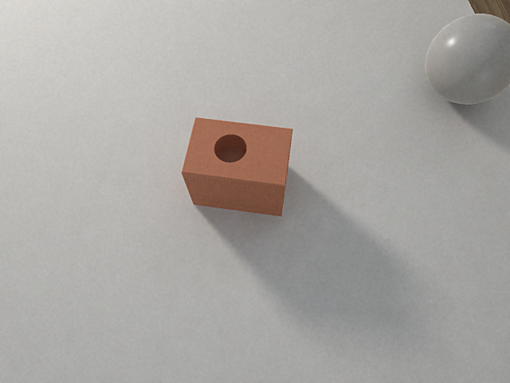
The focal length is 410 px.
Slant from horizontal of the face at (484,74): 62°
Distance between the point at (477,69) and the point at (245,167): 0.179m
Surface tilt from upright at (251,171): 90°
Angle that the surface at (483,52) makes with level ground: 36°
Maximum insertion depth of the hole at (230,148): 0.016m
